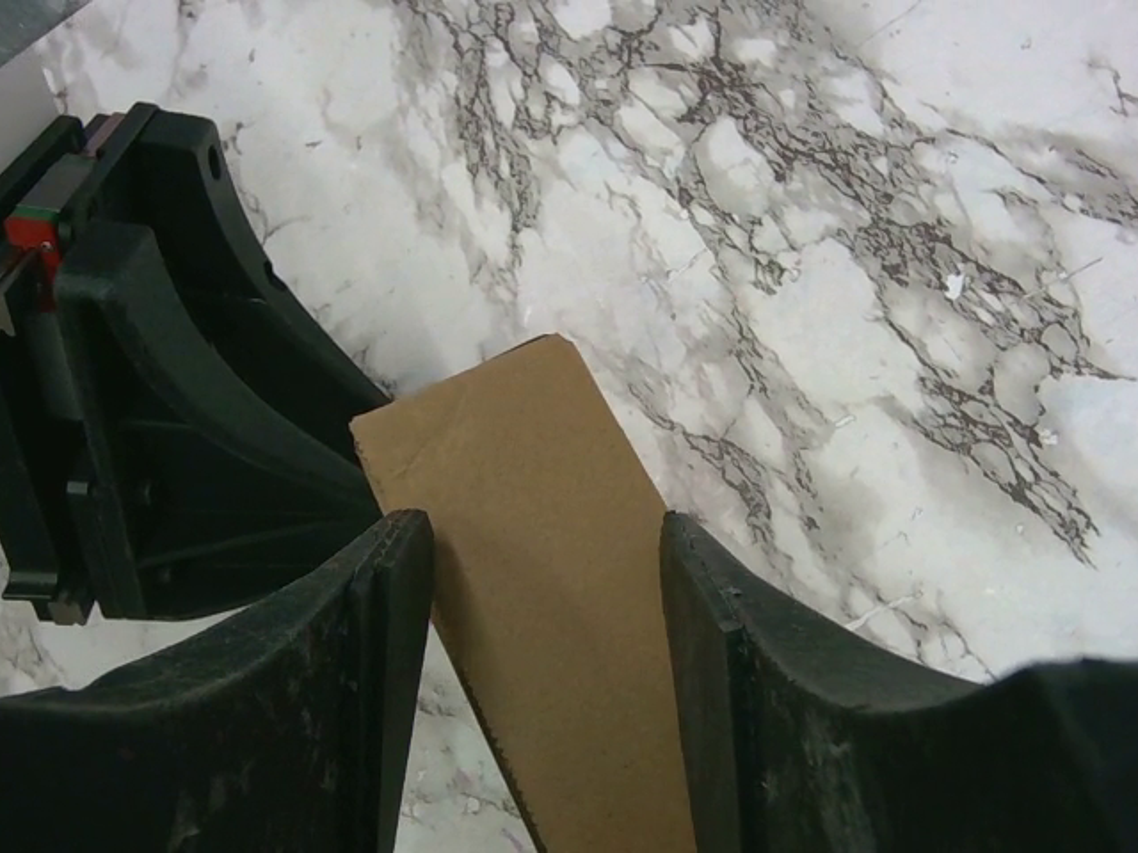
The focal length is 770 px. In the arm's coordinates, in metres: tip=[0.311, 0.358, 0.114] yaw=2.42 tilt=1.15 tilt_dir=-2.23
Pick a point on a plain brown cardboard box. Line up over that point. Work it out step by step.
Plain brown cardboard box: at (496, 452)
Going straight down, the gripper lands at: (547, 531)
Gap right in the image ≈ -0.010 m
Gap up in the image ≈ 0.016 m
Image right, in the arm's axes = (cos(yaw), sin(yaw)) = (cos(2.42), sin(2.42)) = (-0.751, 0.661)
Image up, in the arm's axes = (-sin(yaw), cos(yaw)) = (-0.661, -0.751)
Move = gap right × image right + gap up × image up = -0.010 × (-0.751, 0.661) + 0.016 × (-0.661, -0.751) = (-0.003, -0.019) m
Goal = tip + move = (0.311, 0.358) + (-0.003, -0.019) = (0.308, 0.339) m
Distance to move = √((-0.003)² + (-0.019)²) = 0.019 m
Lined up to begin with (within 0.02 m)? 0.019 < 0.02, so yes
